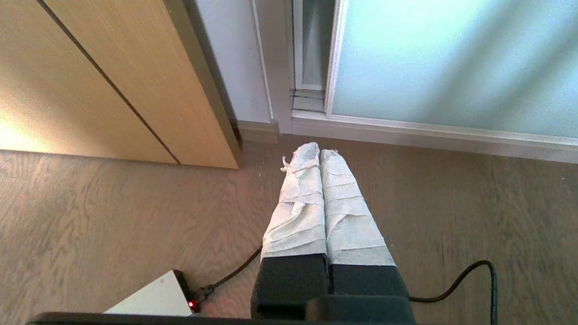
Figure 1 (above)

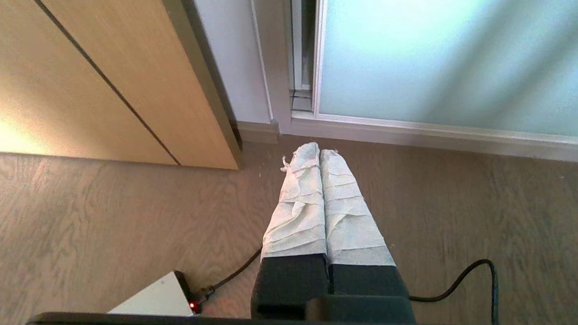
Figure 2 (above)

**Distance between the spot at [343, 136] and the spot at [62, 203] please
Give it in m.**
0.722 meters.

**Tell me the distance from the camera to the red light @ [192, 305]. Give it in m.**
0.590 meters.

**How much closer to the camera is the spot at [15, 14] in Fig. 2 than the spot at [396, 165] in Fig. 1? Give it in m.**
0.368 meters.

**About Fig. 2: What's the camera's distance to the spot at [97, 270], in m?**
0.655 meters.

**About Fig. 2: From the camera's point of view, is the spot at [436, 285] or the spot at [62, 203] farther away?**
The spot at [62, 203].

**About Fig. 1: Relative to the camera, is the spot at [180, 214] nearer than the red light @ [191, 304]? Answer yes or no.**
No.

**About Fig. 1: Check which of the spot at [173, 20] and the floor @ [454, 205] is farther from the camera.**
The floor @ [454, 205].

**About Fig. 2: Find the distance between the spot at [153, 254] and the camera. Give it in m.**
0.670 meters.

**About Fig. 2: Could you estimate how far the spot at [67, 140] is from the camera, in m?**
0.699 meters.

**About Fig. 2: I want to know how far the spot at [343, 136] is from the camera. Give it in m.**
0.770 meters.

